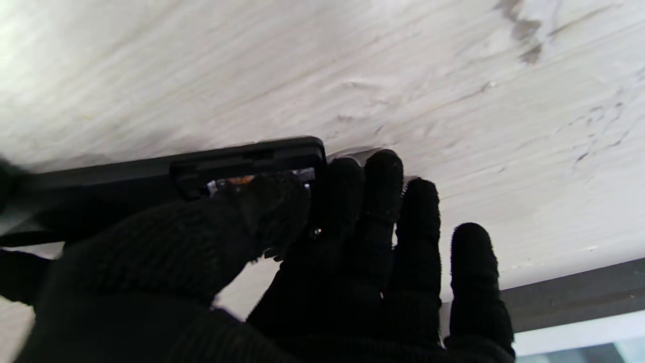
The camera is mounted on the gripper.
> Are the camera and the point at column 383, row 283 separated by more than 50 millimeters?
yep
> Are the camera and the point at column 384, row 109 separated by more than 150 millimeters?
nope
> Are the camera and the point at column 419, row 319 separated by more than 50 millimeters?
yep
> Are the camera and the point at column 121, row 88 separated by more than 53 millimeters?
yep
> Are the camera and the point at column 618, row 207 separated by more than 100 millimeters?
yep
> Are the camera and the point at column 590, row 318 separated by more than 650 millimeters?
nope
